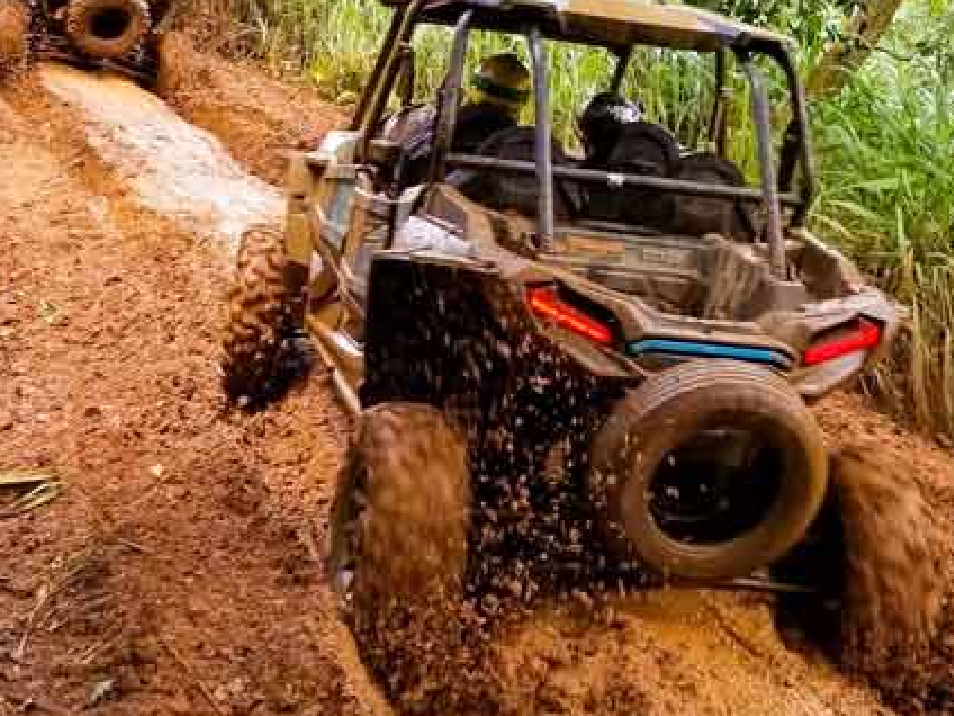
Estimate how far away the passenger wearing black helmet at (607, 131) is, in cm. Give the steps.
Edge pixels: (637, 103), (586, 163)
Physical size ≈ 24.5 cm
Size in the image = √((637 − 586)² + (163 − 103)²) = 79 px
Focal length ≈ 1450 px
Depth = focal length × physical size ÷ size in the image = 1450 × 24.5 ÷ 79 = 449.7 cm
